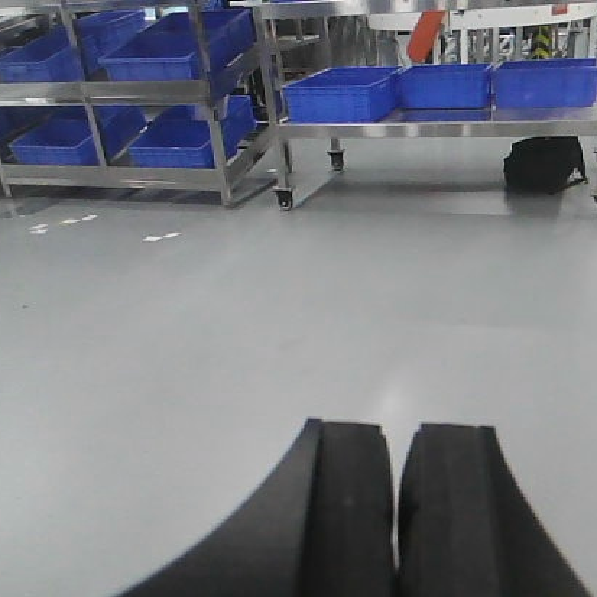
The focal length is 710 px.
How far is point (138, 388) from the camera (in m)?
1.898
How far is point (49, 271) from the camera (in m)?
2.686
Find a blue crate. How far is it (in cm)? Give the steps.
Location: (338, 94)
Edges: (285, 95), (396, 95)
Size in pixels = 396 − 285 = 111 px
Real size ≈ 49.6 cm
Distance from the camera = focal length × real size ÷ size in pixels = 710 × 49.6 ÷ 111 = 317.3 cm
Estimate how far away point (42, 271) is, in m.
2.689
